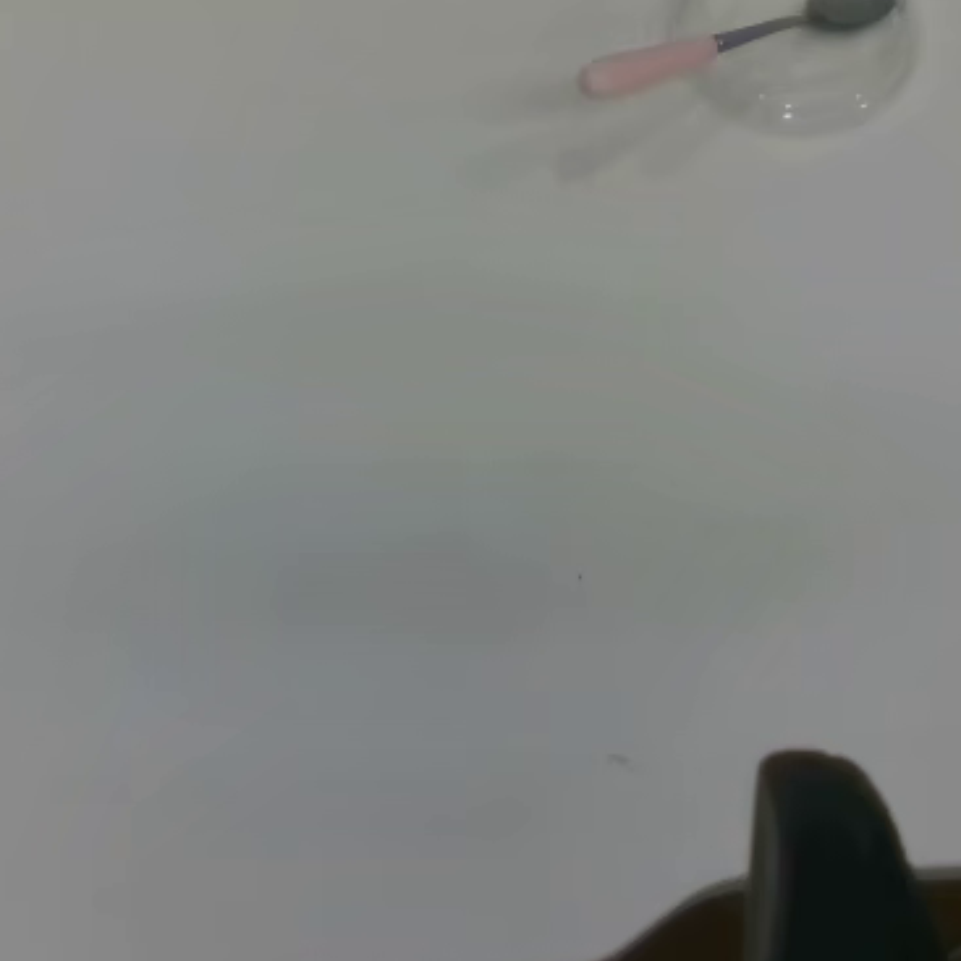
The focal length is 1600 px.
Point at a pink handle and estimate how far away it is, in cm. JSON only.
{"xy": [637, 69], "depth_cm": 57.9}
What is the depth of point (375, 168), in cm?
56.3
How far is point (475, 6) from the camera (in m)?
0.594
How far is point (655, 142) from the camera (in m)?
0.568
